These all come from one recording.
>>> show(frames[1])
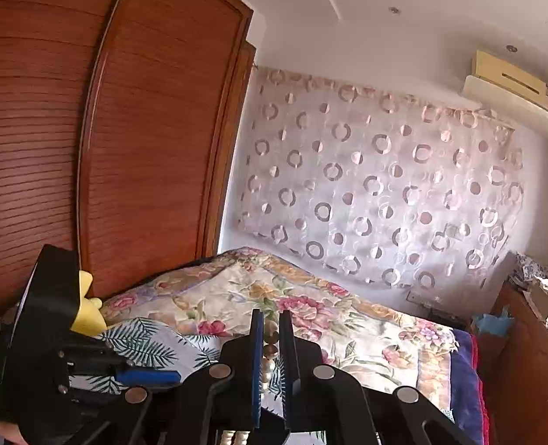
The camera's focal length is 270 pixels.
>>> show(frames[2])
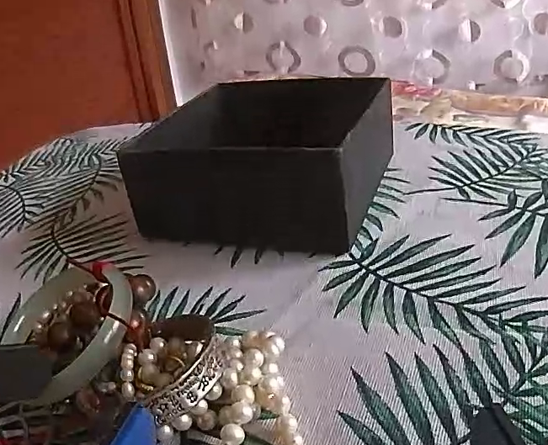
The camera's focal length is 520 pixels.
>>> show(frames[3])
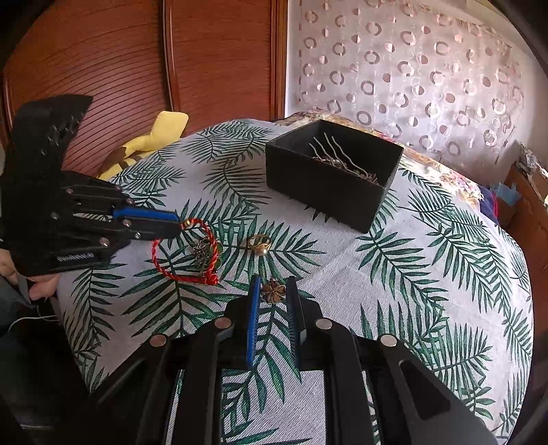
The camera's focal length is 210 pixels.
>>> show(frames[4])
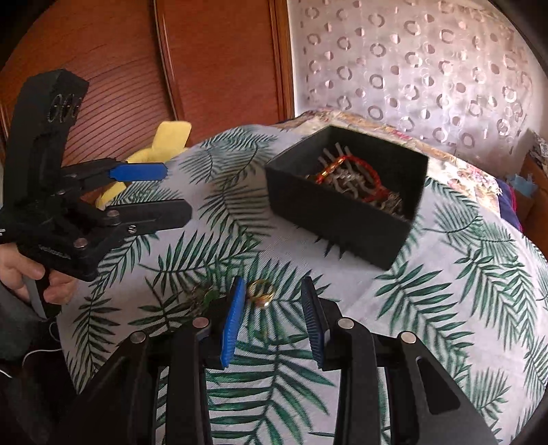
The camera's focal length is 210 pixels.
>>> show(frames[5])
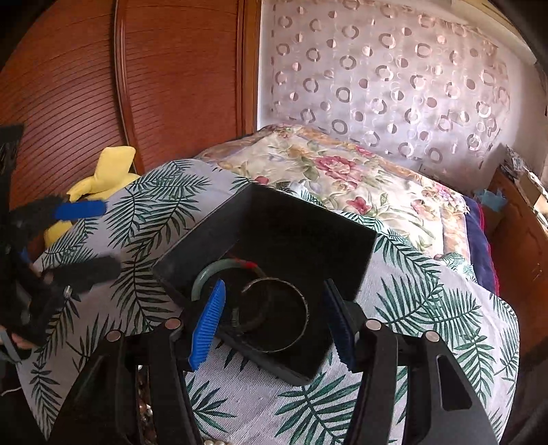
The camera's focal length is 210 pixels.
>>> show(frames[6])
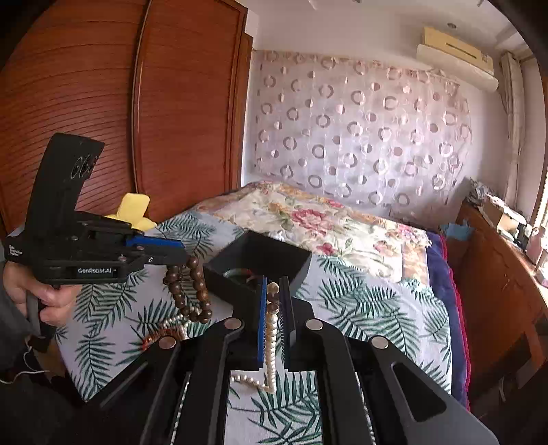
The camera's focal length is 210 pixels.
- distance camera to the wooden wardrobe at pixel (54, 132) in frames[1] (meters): 0.6
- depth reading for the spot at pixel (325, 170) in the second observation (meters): 0.2
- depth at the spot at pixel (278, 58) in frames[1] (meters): 2.1
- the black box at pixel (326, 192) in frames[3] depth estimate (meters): 0.2
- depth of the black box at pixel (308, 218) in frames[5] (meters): 0.2
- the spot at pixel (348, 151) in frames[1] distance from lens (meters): 1.9
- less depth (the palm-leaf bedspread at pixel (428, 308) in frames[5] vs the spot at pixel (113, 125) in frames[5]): palm-leaf bedspread at pixel (428, 308) in frames[5]
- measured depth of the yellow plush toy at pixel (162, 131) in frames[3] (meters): 0.5
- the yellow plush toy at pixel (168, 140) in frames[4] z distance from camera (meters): 0.5
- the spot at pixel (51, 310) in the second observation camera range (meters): 0.2
